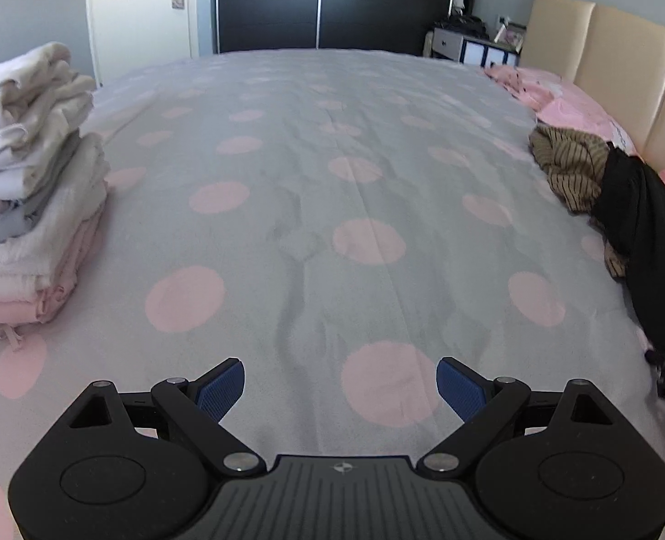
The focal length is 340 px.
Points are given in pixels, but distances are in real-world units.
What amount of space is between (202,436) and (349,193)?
0.357 meters

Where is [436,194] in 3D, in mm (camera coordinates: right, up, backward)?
(131, 96, -411)

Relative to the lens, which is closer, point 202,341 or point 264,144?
point 202,341

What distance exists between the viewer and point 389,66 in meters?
1.029

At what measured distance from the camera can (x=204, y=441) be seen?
0.210 feet

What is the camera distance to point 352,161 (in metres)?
0.459

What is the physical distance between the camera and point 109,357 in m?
0.224

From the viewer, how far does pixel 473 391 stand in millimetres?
105

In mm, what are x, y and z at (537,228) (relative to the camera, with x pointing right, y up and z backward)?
(264, 55, -380)

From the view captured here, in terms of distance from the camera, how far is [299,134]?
0.521 meters

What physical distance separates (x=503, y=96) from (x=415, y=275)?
971mm

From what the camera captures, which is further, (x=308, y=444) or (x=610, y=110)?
(x=610, y=110)

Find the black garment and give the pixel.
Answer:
(650, 241)

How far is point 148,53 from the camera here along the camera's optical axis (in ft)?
5.734

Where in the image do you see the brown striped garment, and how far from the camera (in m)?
(568, 164), 0.458 m

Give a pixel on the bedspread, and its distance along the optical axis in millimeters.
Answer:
(340, 182), 412 millimeters

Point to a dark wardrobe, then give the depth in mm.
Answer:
(318, 13), 1777 mm

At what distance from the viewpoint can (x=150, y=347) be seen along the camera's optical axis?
0.771ft

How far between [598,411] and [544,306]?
10.20 inches

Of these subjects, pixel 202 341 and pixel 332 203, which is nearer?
pixel 202 341

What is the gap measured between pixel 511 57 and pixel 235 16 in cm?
172.9
